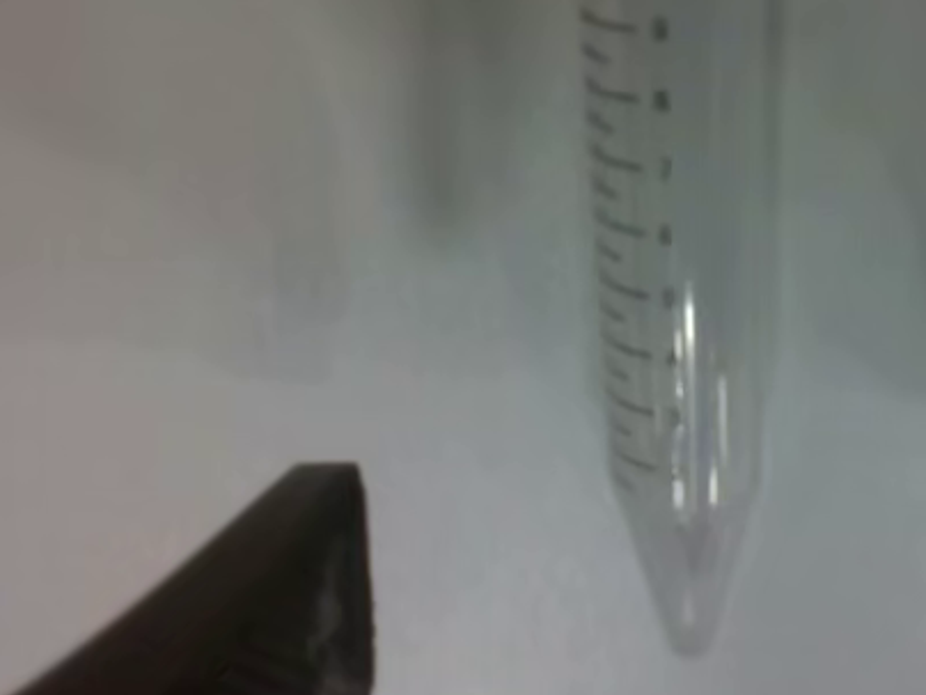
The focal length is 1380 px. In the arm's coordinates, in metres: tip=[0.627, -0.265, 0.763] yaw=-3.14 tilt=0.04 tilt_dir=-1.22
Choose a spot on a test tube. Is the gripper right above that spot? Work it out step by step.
Test tube: pixel (677, 180)
Going straight down, the gripper lands at: (711, 358)
Error right in the picture ≈ -0.004 m
Error up in the picture ≈ 0.022 m
Picture right, in the arm's axes = (cos(yaw), sin(yaw)) = (cos(-3.14), sin(-3.14)) = (-1.000, -0.002)
Picture up, in the arm's axes = (-sin(yaw), cos(yaw)) = (0.002, -1.000)
Move = error right × picture right + error up × picture up = -0.004 × (-1.000, -0.002) + 0.022 × (0.002, -1.000) = (0.004, -0.022) m
Target = tip + move = (0.627, -0.265) + (0.004, -0.022) = (0.631, -0.287) m
Length of the move = √(0.004² + (-0.022)²) = 0.022 m
Lined up (within 0.02 m)? 0.022 ≥ 0.02, so no
